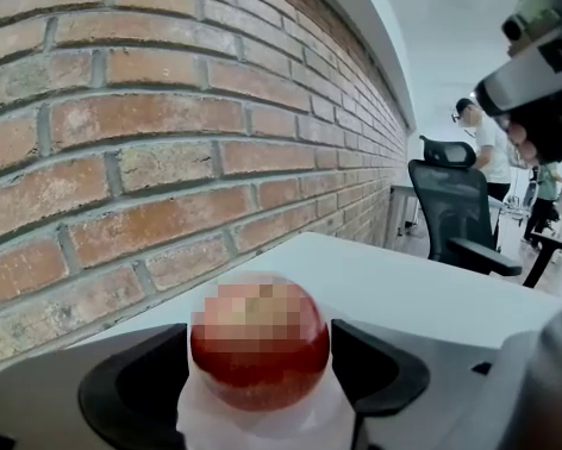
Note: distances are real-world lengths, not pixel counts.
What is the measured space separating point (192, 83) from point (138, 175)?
0.126 meters

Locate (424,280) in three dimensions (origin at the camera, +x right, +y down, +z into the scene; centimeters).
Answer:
(18.6, 6.7, 19.4)

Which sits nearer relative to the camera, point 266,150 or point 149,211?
point 149,211

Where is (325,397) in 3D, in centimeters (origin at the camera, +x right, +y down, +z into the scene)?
(3.3, 11.5, 8.9)

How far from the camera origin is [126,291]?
143 millimetres

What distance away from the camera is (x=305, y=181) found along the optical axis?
1.199 feet

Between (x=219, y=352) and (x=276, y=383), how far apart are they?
3.2 centimetres

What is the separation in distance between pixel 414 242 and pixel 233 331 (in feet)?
8.368

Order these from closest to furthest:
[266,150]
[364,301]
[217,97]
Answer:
1. [364,301]
2. [217,97]
3. [266,150]

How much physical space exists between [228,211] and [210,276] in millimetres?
93

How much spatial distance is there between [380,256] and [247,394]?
263 millimetres

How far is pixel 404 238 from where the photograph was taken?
2062 millimetres

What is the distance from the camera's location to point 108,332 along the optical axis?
11.9 cm

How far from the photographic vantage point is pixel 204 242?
0.703ft

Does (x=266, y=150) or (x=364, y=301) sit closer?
(x=364, y=301)

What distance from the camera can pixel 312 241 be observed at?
33.4 centimetres

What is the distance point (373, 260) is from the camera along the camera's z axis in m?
0.253

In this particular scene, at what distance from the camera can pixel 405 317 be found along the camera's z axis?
5.67 inches

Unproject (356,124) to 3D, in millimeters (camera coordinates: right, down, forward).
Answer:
(255, -339, 552)

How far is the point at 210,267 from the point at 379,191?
3.070ft

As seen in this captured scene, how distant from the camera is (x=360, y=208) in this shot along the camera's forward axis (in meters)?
0.672

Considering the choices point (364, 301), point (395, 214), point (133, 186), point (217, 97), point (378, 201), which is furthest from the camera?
point (395, 214)
